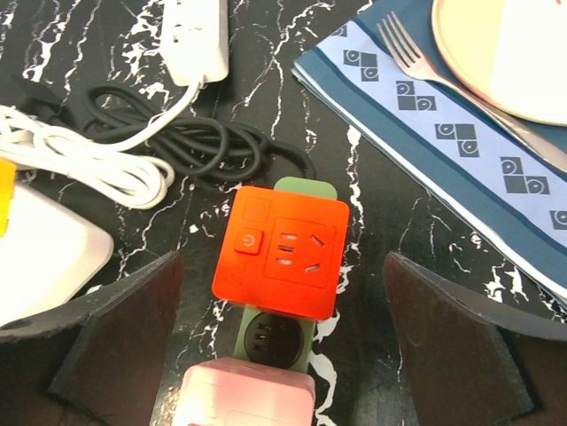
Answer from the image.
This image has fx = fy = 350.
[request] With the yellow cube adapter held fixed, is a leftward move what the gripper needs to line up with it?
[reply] yep
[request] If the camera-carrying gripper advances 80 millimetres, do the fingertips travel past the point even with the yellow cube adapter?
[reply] nope
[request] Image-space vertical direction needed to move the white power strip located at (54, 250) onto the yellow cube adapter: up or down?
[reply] up
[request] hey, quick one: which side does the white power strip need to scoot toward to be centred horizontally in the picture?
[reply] right
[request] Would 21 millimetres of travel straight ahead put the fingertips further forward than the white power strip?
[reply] nope
